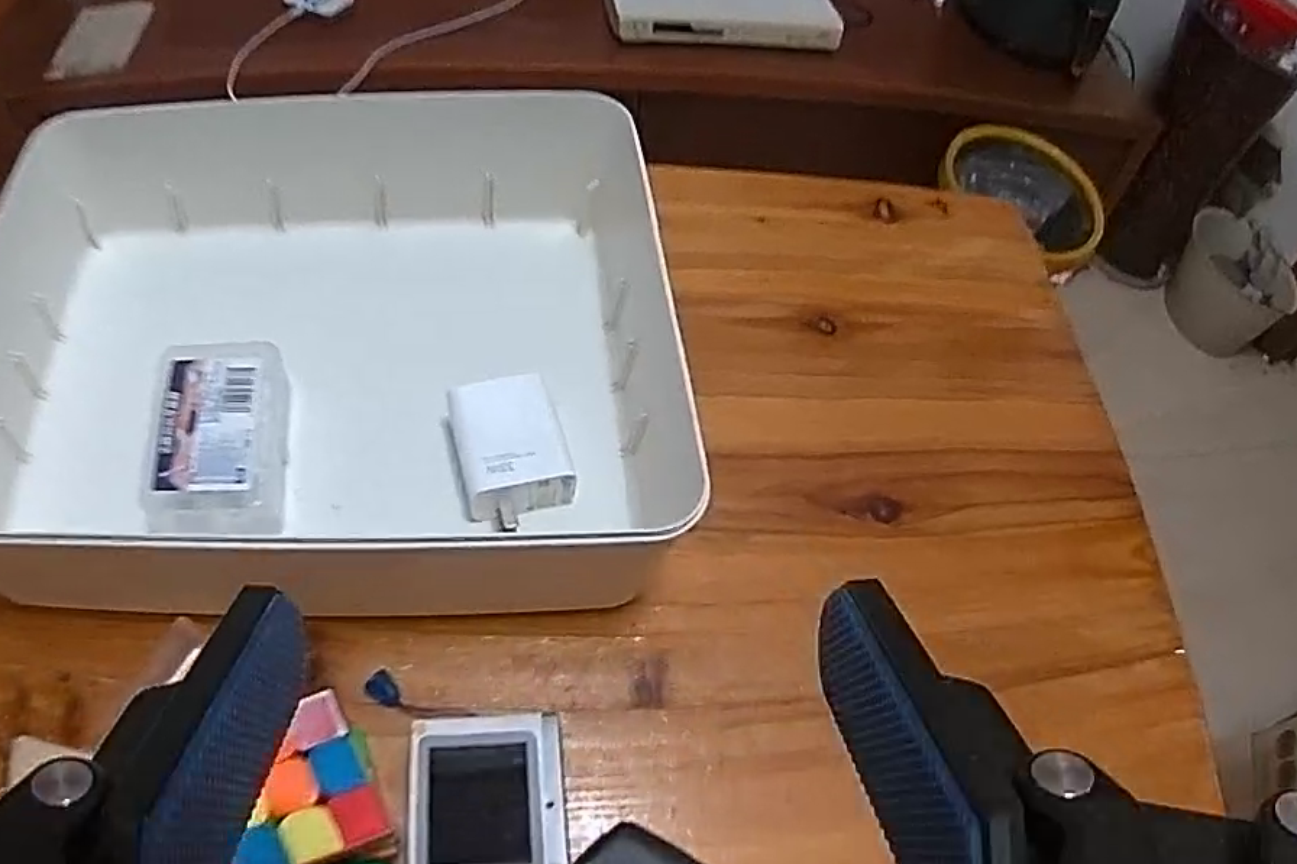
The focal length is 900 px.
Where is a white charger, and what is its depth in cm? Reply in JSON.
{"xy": [516, 466], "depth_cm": 36.4}
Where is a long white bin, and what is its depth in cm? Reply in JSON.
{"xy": [410, 245], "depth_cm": 47.1}
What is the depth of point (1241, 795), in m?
0.875
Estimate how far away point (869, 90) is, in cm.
111.2
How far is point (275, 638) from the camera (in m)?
0.103
